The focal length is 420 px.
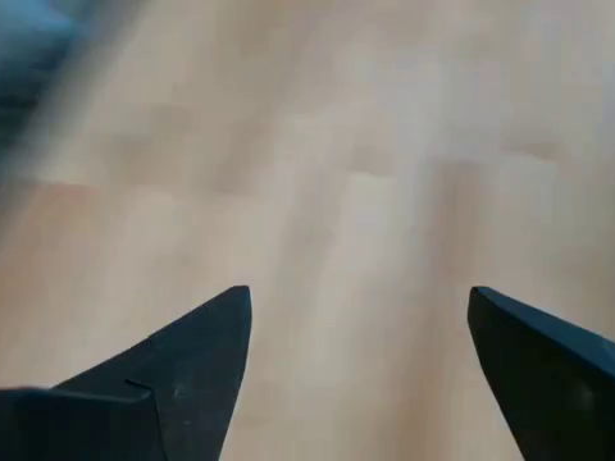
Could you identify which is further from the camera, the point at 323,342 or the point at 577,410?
the point at 323,342

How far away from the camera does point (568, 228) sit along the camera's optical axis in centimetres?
32.3

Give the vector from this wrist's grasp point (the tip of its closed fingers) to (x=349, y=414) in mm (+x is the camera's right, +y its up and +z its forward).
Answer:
(13, -100, 159)

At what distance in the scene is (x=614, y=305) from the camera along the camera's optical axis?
0.301 meters

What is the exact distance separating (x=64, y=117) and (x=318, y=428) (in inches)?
12.20

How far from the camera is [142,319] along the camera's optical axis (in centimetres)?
28.6

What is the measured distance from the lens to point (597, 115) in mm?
367

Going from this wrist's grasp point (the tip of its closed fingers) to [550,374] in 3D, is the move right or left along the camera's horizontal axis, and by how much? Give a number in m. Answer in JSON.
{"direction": "right", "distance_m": 0.029}

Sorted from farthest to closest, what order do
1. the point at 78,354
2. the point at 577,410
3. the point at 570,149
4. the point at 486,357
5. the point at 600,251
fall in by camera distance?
the point at 570,149, the point at 600,251, the point at 78,354, the point at 486,357, the point at 577,410

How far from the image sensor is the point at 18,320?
11.12 inches

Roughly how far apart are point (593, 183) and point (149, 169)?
365mm

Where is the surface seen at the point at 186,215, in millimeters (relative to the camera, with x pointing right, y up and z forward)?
(-90, 11, 316)

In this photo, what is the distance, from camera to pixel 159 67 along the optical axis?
0.368 m

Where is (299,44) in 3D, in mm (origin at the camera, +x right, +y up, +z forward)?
(-7, 172, 384)

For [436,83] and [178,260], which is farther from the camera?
[436,83]

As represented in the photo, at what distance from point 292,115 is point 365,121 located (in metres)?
0.062

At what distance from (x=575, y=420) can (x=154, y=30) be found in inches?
16.72

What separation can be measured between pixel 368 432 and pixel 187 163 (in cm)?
23.6

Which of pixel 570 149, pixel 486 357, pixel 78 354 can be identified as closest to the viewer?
pixel 486 357

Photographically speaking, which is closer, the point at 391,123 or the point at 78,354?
the point at 78,354

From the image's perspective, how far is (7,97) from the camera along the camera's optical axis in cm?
34.8

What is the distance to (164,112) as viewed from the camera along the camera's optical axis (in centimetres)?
35.0

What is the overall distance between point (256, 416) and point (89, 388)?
8.97 inches

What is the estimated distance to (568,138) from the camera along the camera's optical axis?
35.6 cm

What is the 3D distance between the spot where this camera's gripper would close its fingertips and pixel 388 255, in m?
0.206

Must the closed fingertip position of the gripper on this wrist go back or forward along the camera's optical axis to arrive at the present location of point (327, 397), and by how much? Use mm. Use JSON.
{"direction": "forward", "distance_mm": 162}

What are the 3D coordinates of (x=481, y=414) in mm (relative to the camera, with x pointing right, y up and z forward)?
(115, -122, 270)
